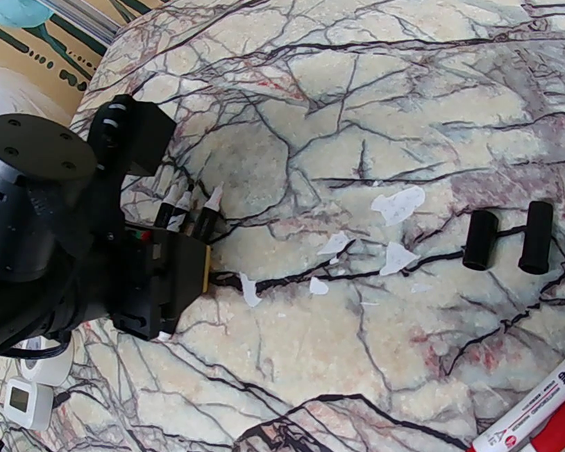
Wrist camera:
**Give the depth of pixel [564, 102] relative to the camera. Measure in cm. Roughly is fine.**
24

**From this vantage point, how far off is pixel [192, 126], in cm? Roughly is fine.**
46

**Farther one, pixel [425, 285] or pixel [303, 116]?**
pixel [303, 116]

**what depth is pixel [112, 91] at
Measure in cm. Roughly is fine.**
64

